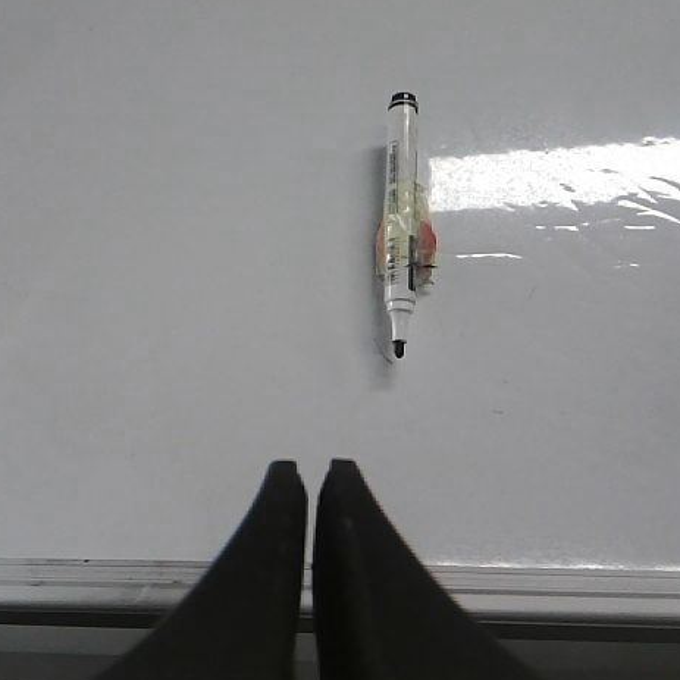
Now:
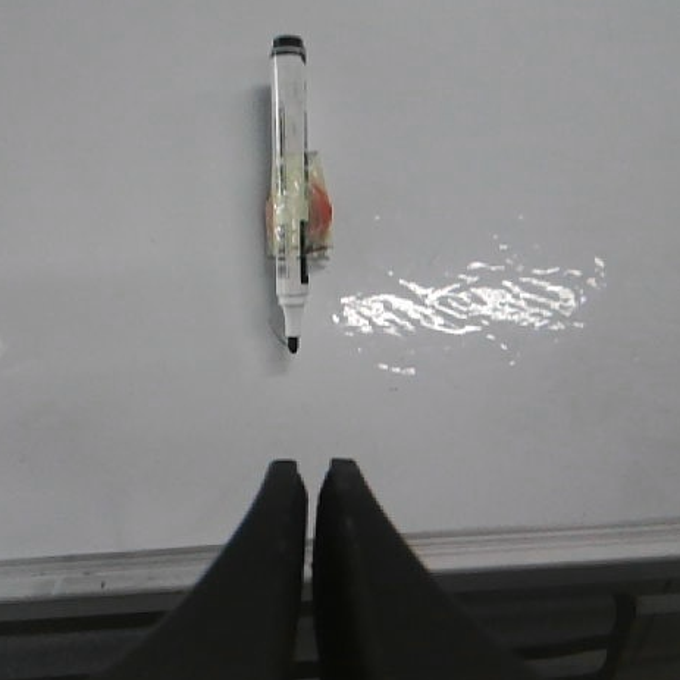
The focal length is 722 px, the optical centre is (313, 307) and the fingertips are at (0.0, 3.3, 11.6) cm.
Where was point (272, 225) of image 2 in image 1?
[382, 246]
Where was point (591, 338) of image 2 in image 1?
out of view
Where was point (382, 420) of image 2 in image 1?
[487, 443]
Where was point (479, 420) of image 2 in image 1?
[591, 448]
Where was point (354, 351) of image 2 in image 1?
[458, 373]
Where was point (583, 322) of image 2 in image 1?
out of view
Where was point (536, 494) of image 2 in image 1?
[657, 534]
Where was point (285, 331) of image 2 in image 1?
[391, 340]
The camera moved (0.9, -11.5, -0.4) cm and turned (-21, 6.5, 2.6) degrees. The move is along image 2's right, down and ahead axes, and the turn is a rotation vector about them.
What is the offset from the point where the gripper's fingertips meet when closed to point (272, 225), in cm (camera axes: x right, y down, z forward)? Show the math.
Same point in image 1: (382, 246)
Lens distortion: small
With the camera's turn undone = (382, 246) rotated by (21, -6.5, -2.6) degrees = (292, -43)
Shift in y = -43 - 225 = -268 px
Pixels from centre = -43 - 307 = -350 px
Depth = (focal length · move down - pixels from centre · move ahead) / shift = (722 · (-11.5) - (-350) · (-0.4)) / (-268) = (-8303 - 140) / (-268) = -8443 / (-268) = 31.5 cm
Right of the camera = (x - centre x) · depth / focal length = (272 - 313) · 31.5 / 722 = -1.8 cm
Down from the camera = (y - centre y) · depth / focal length = (225 - 307) · 31.5 / 722 = -3.6 cm
Offset = (right, down, depth) - fingertips = (-1.8, -3.6, 31.5) - (0.0, 3.3, 11.6) = (-1.8, -6.9, 19.9) cm
If I closed now, would that point be between the fingertips? no
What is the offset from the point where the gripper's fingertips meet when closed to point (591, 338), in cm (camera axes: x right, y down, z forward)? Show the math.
Same point in image 1: out of view, so can't triangulate
Estimated depth ≈ 33.7 cm
Right of the camera ≈ 12.8 cm
Down from the camera ≈ 1.4 cm
Offset = (right, down, depth) - fingertips = (12.8, 1.4, 33.7) - (0.0, 3.3, 11.6) = (12.8, -1.9, 22.1) cm
If I closed now, would that point be between the fingertips? no
